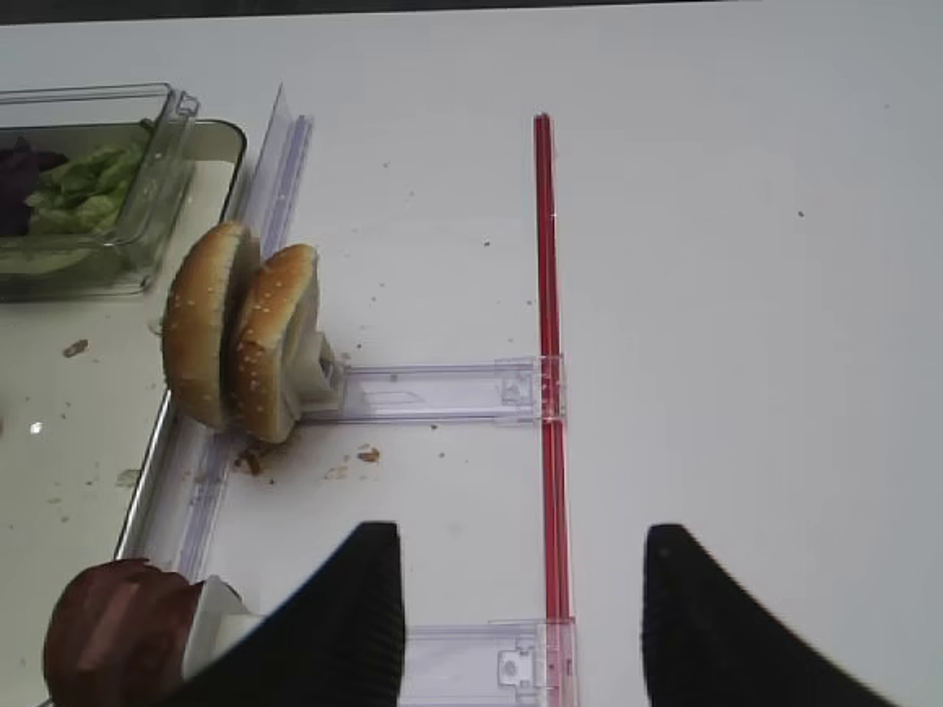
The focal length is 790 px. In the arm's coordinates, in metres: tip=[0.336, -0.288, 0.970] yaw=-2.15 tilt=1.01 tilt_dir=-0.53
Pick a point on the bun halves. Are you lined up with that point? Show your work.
Bun halves: at (243, 337)
Going straight down, the gripper lands: below the image
Gap right in the image ≈ -0.121 m
Gap up in the image ≈ 0.150 m
Image right, in the arm's axes = (cos(yaw), sin(yaw)) = (cos(-2.15), sin(-2.15)) = (-0.547, -0.837)
Image up, in the arm's axes = (-sin(yaw), cos(yaw)) = (0.837, -0.547)
Move = gap right × image right + gap up × image up = -0.121 × (-0.547, -0.837) + 0.150 × (0.837, -0.547) = (0.192, 0.019) m
New position = tip + move = (0.336, -0.288) + (0.192, 0.019) = (0.528, -0.269) m
Length of the move = √(0.192² + 0.019²) = 0.193 m
Lined up (within 0.02 m)? 0.193 ≥ 0.02, so no
